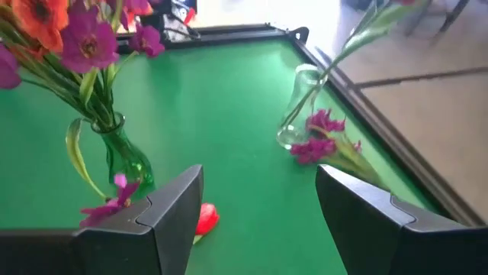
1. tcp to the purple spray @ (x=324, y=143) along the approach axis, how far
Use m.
roughly 0.277 metres
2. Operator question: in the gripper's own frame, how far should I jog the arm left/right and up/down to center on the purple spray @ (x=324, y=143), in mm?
right: 122 millimetres, down: 98 millimetres
